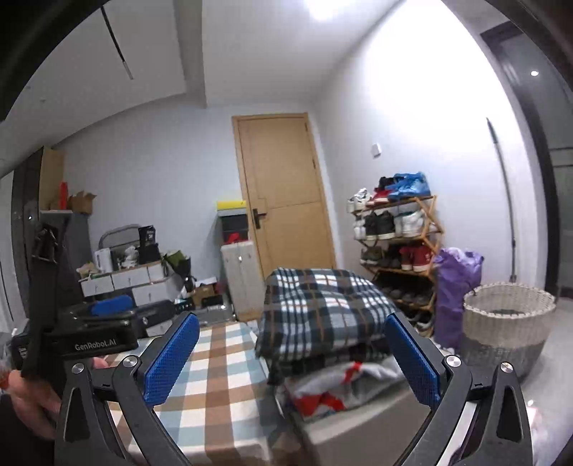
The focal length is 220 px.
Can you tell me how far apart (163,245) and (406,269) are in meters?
2.035

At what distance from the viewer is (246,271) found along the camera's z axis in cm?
169.3

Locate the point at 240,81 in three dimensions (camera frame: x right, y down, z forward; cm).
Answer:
(-50.6, -153.2, 158.1)

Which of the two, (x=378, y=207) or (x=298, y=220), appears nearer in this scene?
(x=378, y=207)

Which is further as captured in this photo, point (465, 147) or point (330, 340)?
point (465, 147)

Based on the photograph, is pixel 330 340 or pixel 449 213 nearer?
pixel 330 340

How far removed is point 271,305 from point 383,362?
21.7cm

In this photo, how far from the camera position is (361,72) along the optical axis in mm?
1320

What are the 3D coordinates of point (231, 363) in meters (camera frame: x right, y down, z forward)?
(-0.193, 0.352, 0.587)

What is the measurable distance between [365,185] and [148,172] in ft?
6.747

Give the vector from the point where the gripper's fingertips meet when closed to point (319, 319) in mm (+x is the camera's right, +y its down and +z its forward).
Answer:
(35, 70, 184)

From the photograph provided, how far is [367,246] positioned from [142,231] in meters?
1.762

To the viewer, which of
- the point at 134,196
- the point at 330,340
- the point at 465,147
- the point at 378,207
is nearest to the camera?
the point at 330,340

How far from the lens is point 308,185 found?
2.263m

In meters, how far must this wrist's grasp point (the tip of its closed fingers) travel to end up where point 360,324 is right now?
0.221

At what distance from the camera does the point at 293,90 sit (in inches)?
75.48

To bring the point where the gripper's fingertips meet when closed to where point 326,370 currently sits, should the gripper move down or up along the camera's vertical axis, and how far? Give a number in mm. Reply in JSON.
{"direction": "down", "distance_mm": 149}

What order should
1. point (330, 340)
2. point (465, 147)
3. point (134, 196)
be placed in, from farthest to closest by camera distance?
point (134, 196), point (465, 147), point (330, 340)

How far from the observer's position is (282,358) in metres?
0.275

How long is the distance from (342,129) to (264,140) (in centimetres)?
81.0

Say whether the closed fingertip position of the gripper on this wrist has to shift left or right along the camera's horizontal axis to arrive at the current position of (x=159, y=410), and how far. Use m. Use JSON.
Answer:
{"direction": "left", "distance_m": 0.329}

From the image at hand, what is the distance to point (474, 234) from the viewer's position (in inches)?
34.41

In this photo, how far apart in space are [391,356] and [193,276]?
1984 millimetres

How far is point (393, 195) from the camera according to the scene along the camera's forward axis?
113.1cm

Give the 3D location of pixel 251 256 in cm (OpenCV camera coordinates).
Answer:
(-33.5, 6.9, 170.0)

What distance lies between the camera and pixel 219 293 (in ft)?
5.594

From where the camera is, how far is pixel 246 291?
169.9cm
